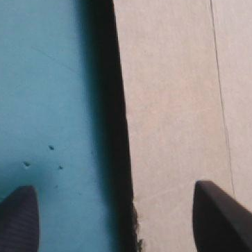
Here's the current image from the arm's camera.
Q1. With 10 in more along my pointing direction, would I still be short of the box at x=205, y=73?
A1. No.

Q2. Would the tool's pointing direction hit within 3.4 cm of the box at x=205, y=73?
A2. No.

